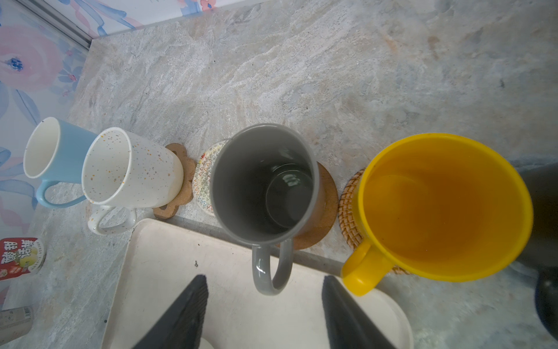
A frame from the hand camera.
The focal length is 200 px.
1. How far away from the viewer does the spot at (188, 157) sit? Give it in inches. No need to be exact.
Roughly 13 in from the viewpoint.
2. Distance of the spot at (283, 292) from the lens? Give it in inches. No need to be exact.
Approximately 9 in.
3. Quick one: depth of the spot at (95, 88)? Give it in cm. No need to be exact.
It's about 47 cm away.
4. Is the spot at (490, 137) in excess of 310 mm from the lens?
no
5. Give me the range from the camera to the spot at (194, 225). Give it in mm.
295 mm from the camera.
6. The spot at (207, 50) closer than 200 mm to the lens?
no
